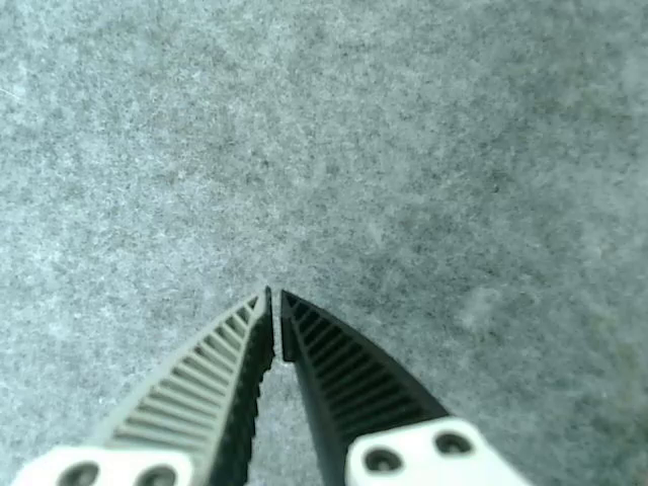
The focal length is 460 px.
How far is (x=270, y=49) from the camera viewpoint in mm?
152

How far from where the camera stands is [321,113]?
0.500ft

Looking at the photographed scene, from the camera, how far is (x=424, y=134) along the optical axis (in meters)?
0.151

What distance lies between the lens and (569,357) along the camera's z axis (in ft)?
0.500

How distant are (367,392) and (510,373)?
8.4cm

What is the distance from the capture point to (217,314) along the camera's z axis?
0.156 meters

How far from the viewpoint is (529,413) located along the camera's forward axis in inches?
6.02

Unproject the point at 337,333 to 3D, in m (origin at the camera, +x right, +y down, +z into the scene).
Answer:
(0.004, 0.021, 0.109)

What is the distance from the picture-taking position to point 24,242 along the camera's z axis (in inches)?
6.21

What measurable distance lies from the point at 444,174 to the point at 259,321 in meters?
0.080

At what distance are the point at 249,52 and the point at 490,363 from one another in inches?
5.17

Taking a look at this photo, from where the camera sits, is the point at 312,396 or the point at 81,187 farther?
the point at 81,187

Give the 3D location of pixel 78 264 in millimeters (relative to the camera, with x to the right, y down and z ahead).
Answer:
(-83, 7, 157)

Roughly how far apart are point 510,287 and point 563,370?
0.033 meters

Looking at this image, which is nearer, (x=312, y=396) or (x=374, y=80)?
(x=312, y=396)

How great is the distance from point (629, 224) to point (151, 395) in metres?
0.152

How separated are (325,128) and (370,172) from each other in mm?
21

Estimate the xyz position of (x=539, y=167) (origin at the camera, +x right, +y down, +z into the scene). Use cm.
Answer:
(7.1, -2.5, 15.0)

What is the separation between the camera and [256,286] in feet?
0.511

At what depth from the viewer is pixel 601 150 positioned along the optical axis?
150 mm
